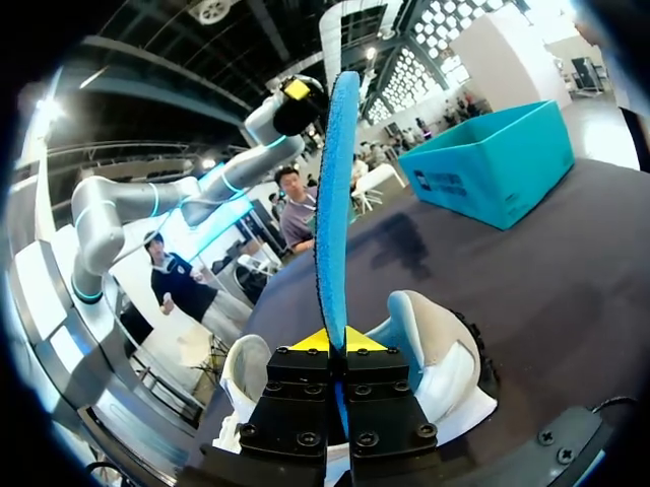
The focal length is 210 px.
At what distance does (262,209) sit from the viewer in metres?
5.00

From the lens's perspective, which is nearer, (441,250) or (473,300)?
(473,300)

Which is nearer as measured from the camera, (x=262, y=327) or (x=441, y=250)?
(x=441, y=250)

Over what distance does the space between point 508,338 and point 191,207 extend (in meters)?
0.81

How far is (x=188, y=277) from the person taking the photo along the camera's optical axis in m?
1.58

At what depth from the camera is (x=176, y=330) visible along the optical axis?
1951 millimetres

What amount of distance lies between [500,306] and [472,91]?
7.22m

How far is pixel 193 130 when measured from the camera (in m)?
4.37

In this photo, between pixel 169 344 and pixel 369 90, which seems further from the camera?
pixel 369 90

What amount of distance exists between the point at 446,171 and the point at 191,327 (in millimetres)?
2829

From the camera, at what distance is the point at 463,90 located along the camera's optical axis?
4355 mm

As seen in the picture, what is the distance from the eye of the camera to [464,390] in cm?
7.6

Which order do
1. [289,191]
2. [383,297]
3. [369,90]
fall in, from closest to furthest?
[383,297], [289,191], [369,90]

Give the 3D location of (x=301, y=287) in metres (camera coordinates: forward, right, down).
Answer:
(0.582, -0.106, 0.106)

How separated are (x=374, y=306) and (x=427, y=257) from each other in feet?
0.40

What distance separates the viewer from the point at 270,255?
13.255ft

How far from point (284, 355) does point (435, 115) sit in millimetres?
7682

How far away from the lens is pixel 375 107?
658.5 cm

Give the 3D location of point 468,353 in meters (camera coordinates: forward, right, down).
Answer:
(0.082, 0.063, 0.051)

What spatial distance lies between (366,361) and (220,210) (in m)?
2.39

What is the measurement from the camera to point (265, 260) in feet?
12.26

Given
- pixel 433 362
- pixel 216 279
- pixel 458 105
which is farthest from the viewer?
pixel 458 105

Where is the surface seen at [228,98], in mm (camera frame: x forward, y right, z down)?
(4523, -3294, -4461)
